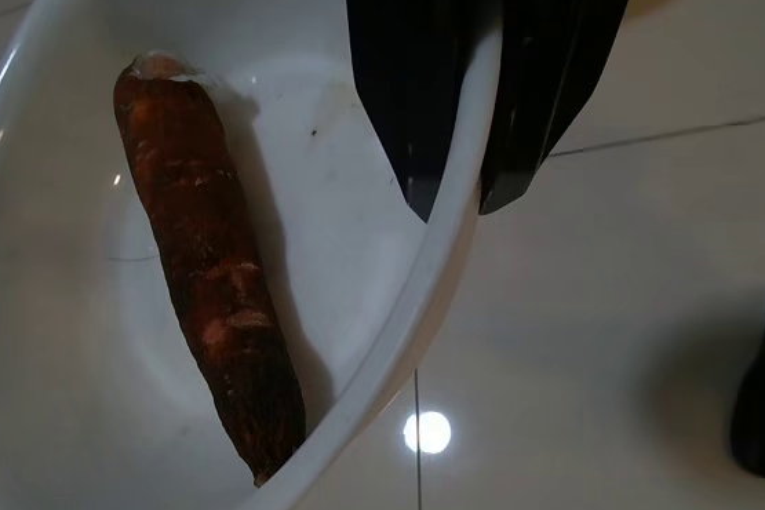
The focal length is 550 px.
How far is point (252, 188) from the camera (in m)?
0.14
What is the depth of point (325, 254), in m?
0.13
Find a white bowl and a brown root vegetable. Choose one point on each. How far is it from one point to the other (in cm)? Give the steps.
White bowl: at (88, 501), depth ≈ 12.7 cm
Brown root vegetable: at (214, 280), depth ≈ 11.7 cm
Gap in the image plane ≈ 6.1 cm
Depth gap = 12.7 − 11.7 = 1.0 cm
Straight-line distance = √(gap in the image plane² + depth gap²) = √(6.1² + 1.0²) = 6.2 cm
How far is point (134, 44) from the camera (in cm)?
16.1
